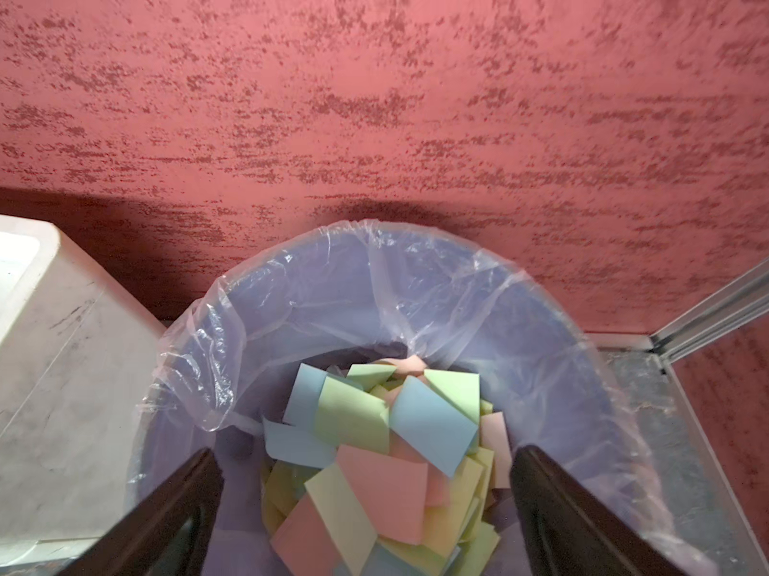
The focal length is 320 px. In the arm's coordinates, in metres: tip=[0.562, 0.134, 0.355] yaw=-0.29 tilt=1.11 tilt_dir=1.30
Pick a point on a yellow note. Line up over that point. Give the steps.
Yellow note: at (443, 519)
Going straight down, the gripper lands at: (374, 513)
Offset right in the image ≈ 0.051 m
Offset up in the image ≈ -0.004 m
Image right, in the arm's axes = (cos(yaw), sin(yaw)) = (cos(-0.29), sin(-0.29)) = (0.958, -0.286)
Image up, in the arm's axes = (-sin(yaw), cos(yaw)) = (0.286, 0.958)
Move = offset right · image right + offset up · image up = 0.051 · (0.958, -0.286) + (-0.004) · (0.286, 0.958) = (0.048, -0.018) m
Target = tip + move = (0.562, 0.134) + (0.048, -0.018) = (0.610, 0.116) m
Distance to move = √(0.048² + (-0.018)²) = 0.051 m
Lined up before moving (within 0.02 m)? 0.051 ≥ 0.02, so no
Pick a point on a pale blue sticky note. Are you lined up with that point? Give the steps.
Pale blue sticky note: at (424, 421)
Going straight down, the gripper lands at: (374, 513)
Offset right in the image ≈ 0.044 m
Offset up in the image ≈ 0.062 m
Image right, in the arm's axes = (cos(yaw), sin(yaw)) = (cos(-0.29), sin(-0.29)) = (0.958, -0.286)
Image up, in the arm's axes = (-sin(yaw), cos(yaw)) = (0.286, 0.958)
Move = offset right · image right + offset up · image up = 0.044 · (0.958, -0.286) + 0.062 · (0.286, 0.958) = (0.060, 0.047) m
Target = tip + move = (0.562, 0.134) + (0.060, 0.047) = (0.622, 0.181) m
Distance to move = √(0.060² + 0.047²) = 0.076 m
Lined up (within 0.02 m)? 0.076 ≥ 0.02, so no
